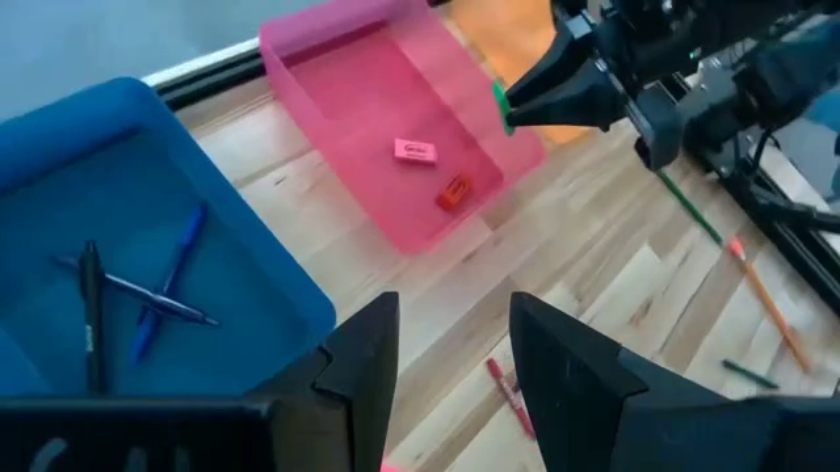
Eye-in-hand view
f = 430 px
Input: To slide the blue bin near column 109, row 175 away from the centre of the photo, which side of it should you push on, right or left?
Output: Right.
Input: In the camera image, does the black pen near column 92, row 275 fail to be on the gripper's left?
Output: No.
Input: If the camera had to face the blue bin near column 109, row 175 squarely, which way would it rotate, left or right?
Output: Left.
